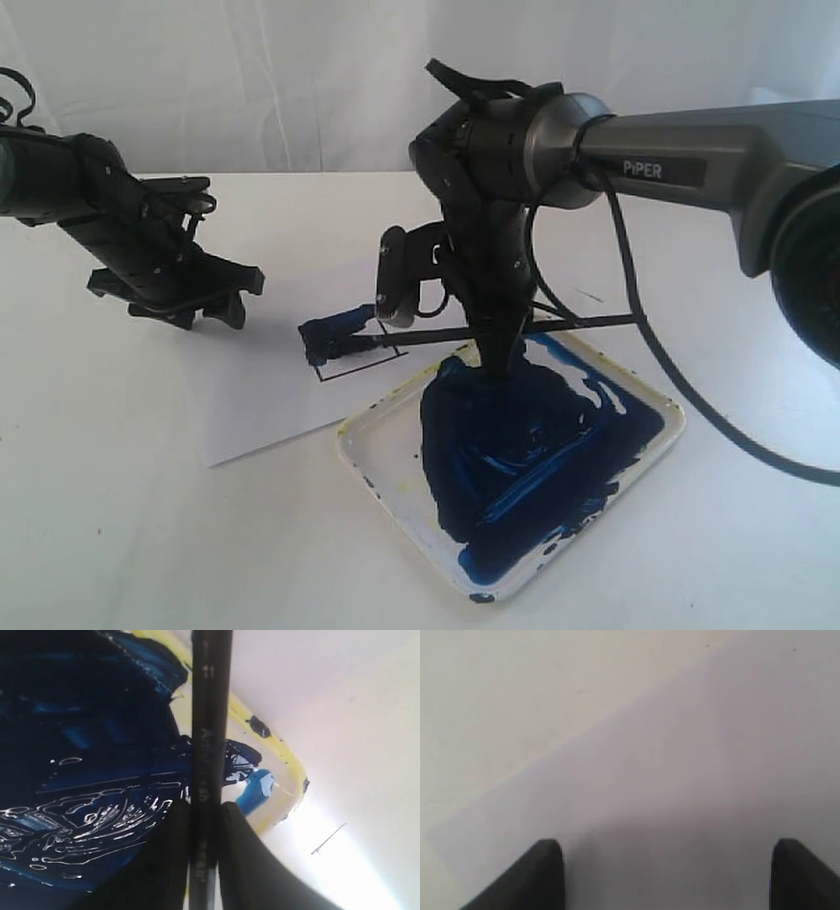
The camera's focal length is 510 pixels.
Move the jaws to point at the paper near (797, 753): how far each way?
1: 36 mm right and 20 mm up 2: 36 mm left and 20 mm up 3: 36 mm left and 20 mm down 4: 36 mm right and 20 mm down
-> 1
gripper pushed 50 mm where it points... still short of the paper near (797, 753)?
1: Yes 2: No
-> 2
